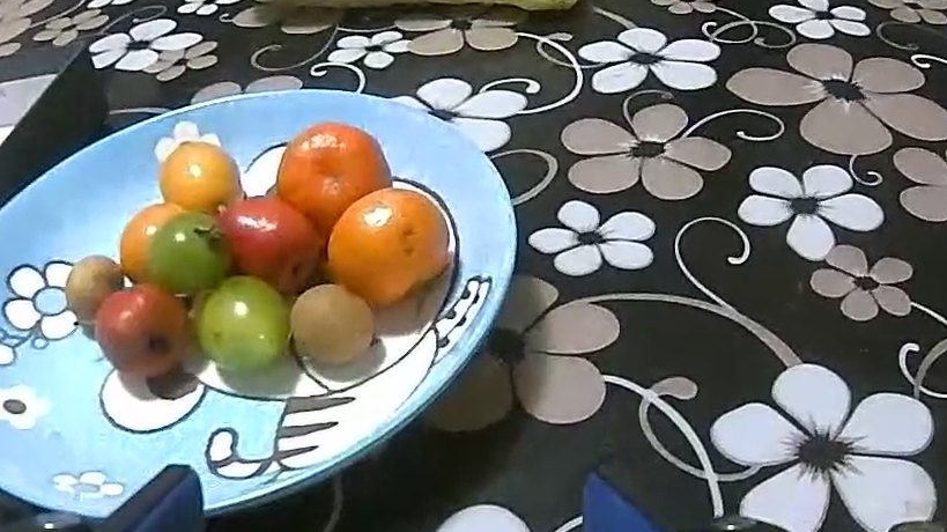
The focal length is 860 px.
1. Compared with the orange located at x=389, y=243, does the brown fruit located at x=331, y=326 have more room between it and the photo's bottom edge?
no
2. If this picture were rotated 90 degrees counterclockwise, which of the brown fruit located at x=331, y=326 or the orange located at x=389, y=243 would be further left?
the orange
